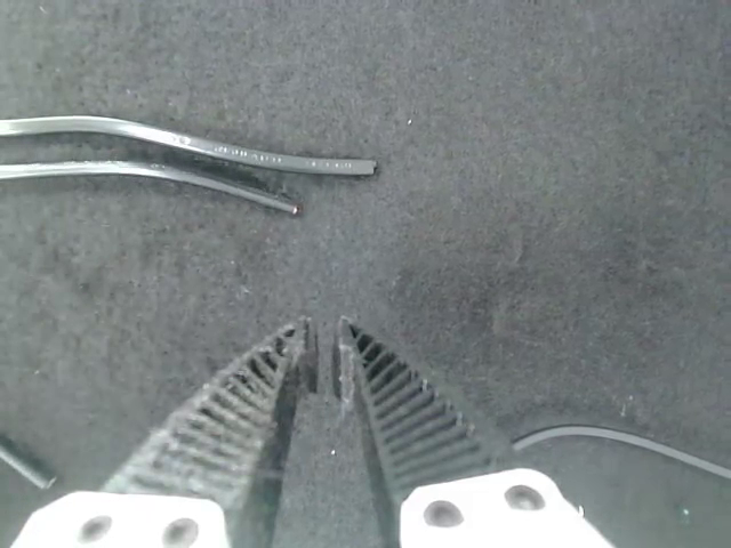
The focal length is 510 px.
> How far do you reckon the spot at (182, 129) is from the spot at (450, 206)?
1) 2 cm
2) 5 cm
3) 8 cm
4) 3 cm
3
> Measure the spot at (66, 297) to the spot at (641, 230), straight line.
1) 60 cm
2) 33 cm
3) 18 cm
3
> Need depth of the spot at (50, 478) from the camera.
1) 16 cm
2) 10 cm
1
> How far does the spot at (641, 230) lie from the point of view of this shot?
1) 30 cm
2) 16 cm
2
> Check: the spot at (450, 206) nearer than 10 cm to camera?
1) Yes
2) No
2
> I'd like the distance from the camera to the spot at (182, 129).
1) 16 cm
2) 10 cm
3) 24 cm
1
> In this picture, how far from the camera is the spot at (66, 297)?
1) 16 cm
2) 9 cm
3) 30 cm
1
> Could you estimate how far the spot at (615, 478) is from the camera?
1) 6 cm
2) 16 cm
3) 10 cm
4) 4 cm
2
